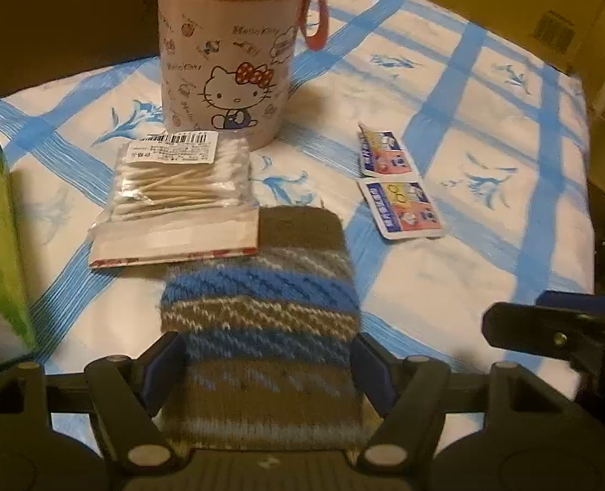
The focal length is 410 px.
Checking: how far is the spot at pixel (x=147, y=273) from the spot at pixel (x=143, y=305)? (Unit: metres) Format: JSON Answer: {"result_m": 0.018}
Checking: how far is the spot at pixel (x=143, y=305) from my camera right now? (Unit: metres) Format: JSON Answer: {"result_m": 0.186}
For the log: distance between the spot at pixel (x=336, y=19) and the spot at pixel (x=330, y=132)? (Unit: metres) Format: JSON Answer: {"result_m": 0.204}
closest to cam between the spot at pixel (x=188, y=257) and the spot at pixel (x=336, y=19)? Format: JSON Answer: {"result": "spot at pixel (x=188, y=257)"}
